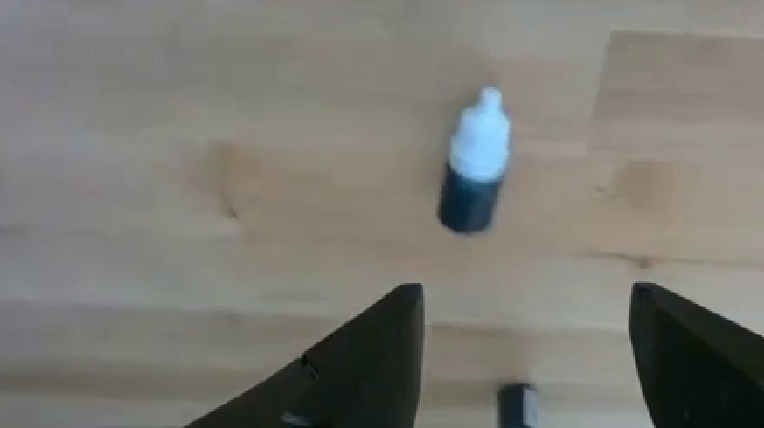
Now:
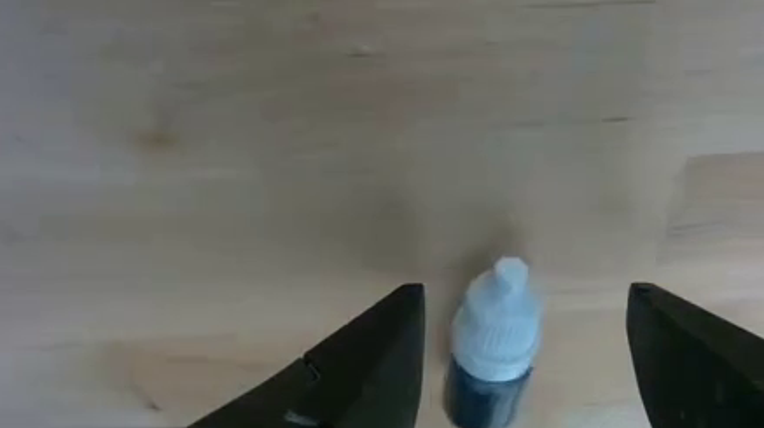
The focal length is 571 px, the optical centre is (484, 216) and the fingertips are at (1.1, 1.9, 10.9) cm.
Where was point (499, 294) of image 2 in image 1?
[481, 109]
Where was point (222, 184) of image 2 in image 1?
[317, 22]
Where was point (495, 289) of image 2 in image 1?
[478, 106]
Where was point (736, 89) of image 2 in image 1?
out of view
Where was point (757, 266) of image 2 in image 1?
[660, 130]
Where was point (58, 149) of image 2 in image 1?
out of view
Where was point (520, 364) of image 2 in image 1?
[494, 165]
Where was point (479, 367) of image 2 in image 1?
[465, 166]
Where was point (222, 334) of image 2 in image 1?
[293, 147]
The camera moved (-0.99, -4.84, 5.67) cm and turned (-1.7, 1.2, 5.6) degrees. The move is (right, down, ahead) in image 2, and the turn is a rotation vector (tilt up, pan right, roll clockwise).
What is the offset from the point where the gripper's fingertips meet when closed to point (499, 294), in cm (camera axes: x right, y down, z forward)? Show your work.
In image 1: (481, 109)
Lens distortion: small
With the camera's turn undone = (481, 109) rotated by (1.7, -1.2, -5.6) degrees = (458, 93)
Shift in y = 93 − 294 = -201 px
Pixels from centre = 93 − 216 = -123 px
Depth = (focal length × move down − pixels from centre × move ahead) ÷ shift = (571 × (-4.84) − (-123) × 5.67) ÷ (-201) = (-2763.64 − (-697.41)) ÷ (-201) = -2066.23 ÷ (-201) = 10.3 cm
Right of the camera = (x − centre x) × depth ÷ focal length = (499 − 484) × 10.3 ÷ 571 = 0.3 cm
Down from the camera = (y − centre y) × depth ÷ focal length = (294 − 216) × 10.3 ÷ 571 = 1.4 cm
From the fingertips = (right, down, depth) − fingertips = (0.3, 1.4, 10.3) − (1.1, 1.9, 10.9) = (-0.8, -0.5, -0.6) cm
Between the fingers? yes
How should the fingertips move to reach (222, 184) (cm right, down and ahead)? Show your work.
In image 1: (317, 22)
Lens distortion: small
With the camera's turn undone = (317, 22) rotated by (1.7, -1.2, -5.6) degrees = (283, 20)
Shift in y = 20 − 184 = -164 px
Pixels from centre = 20 − 216 = -196 px
Depth = (focal length × move down − pixels from centre × move ahead) ÷ shift = (571 × (-4.84) − (-196) × 5.67) ÷ (-164) = (-2763.64 − (-1111.32)) ÷ (-164) = -1652.32 ÷ (-164) = 10.1 cm
Right of the camera = (x − centre x) × depth ÷ focal length = (222 − 484) × 10.1 ÷ 571 = -4.6 cm
Down from the camera = (y − centre y) × depth ÷ focal length = (184 − 216) × 10.1 ÷ 571 = -0.6 cm
From the fingertips = (right, down, depth) − fingertips = (-4.6, -0.6, 10.1) − (1.1, 1.9, 10.9) = (-5.7, -2.5, -0.8) cm
Between the fingers? no
